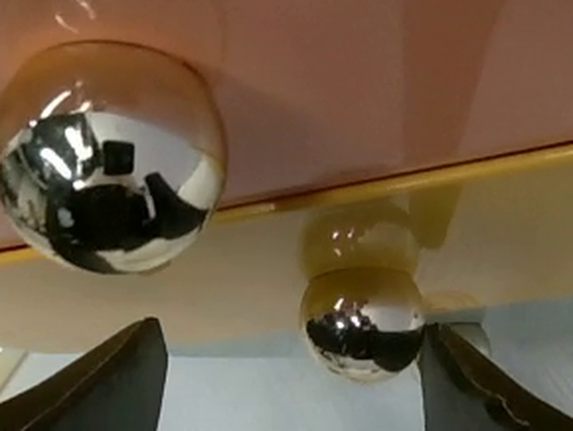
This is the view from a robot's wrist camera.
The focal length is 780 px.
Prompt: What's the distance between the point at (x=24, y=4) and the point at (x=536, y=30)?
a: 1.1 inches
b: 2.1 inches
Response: b: 2.1 inches

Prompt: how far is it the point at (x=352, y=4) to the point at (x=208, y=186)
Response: 1.0 inches

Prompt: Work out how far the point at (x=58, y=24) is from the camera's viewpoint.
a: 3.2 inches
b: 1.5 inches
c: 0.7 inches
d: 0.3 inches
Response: a: 3.2 inches

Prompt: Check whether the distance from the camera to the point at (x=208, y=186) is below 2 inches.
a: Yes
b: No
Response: b: No

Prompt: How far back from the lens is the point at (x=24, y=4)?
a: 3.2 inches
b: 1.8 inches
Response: a: 3.2 inches

